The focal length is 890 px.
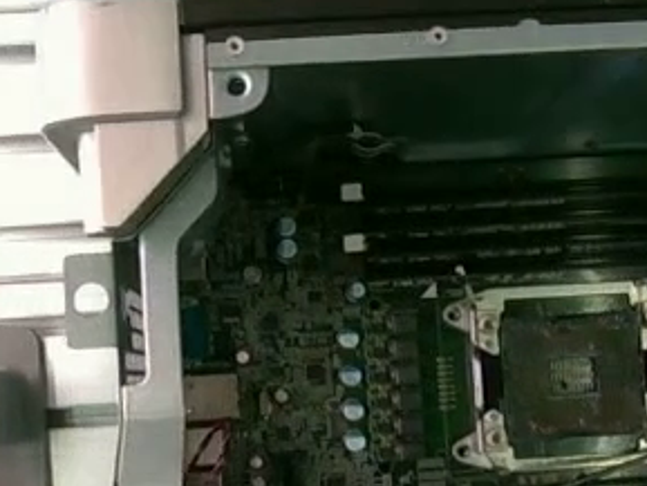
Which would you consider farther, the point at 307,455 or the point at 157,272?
the point at 307,455

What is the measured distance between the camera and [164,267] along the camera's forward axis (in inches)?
8.93

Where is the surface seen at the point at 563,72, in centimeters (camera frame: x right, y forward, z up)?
(6.6, 25.6, 4.6)

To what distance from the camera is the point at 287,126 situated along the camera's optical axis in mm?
307

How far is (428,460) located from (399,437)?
0.015 m

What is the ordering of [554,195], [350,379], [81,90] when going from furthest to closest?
[554,195], [350,379], [81,90]

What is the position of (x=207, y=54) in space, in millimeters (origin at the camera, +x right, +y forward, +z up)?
(-29, 222, 45)

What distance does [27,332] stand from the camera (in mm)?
369

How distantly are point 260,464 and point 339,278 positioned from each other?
0.082 m

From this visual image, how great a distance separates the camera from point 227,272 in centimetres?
36.3

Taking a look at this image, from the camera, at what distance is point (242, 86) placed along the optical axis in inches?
8.87

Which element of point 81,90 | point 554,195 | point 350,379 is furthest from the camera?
point 554,195

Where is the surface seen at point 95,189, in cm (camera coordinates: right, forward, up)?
(-5.7, 22.0, 1.3)

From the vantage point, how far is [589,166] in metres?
0.380

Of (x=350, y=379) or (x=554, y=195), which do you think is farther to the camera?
(x=554, y=195)

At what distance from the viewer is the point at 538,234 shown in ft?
1.223

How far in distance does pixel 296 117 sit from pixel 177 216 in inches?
3.25

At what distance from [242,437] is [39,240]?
0.404 ft

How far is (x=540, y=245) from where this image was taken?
0.372 m

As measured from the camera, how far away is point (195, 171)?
0.231m

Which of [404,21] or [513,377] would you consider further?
[513,377]

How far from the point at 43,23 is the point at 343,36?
0.074 meters

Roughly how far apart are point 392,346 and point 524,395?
5.8 cm
